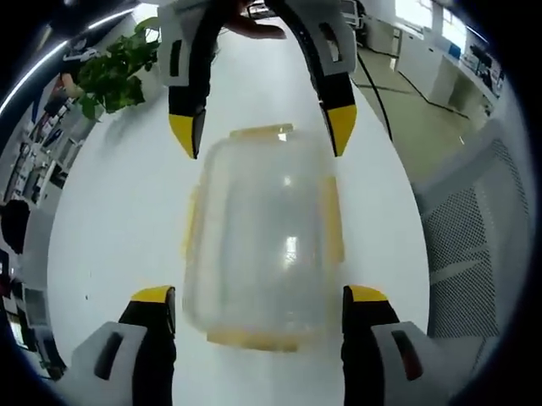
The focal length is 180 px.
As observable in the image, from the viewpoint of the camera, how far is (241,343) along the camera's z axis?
146mm

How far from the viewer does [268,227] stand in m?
0.19

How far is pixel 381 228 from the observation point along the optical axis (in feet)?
0.56

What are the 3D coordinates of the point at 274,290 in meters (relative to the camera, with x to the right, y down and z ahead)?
(0.007, 0.087, 0.166)

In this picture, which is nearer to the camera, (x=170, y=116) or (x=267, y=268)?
(x=170, y=116)

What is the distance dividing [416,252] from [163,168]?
388 mm

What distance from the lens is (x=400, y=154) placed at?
41.88 inches

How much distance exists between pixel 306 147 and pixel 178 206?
0.19 m

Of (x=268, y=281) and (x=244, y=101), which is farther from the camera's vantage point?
(x=244, y=101)

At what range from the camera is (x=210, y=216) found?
212 millimetres

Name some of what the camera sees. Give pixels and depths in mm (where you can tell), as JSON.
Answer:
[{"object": "potted plant", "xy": [113, 72]}, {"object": "food container", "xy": [258, 233], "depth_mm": 193}, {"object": "white table", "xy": [118, 211], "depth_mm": 252}]

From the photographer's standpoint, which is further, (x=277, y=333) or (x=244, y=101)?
(x=244, y=101)

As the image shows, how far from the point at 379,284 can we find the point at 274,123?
0.26 m

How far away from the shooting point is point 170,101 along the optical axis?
9.8 centimetres

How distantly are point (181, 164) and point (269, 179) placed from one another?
0.15 m

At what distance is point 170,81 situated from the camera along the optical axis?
0.08m

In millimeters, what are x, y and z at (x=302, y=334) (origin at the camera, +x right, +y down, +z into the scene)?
(35, 130, 142)

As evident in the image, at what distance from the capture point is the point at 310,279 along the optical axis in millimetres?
164
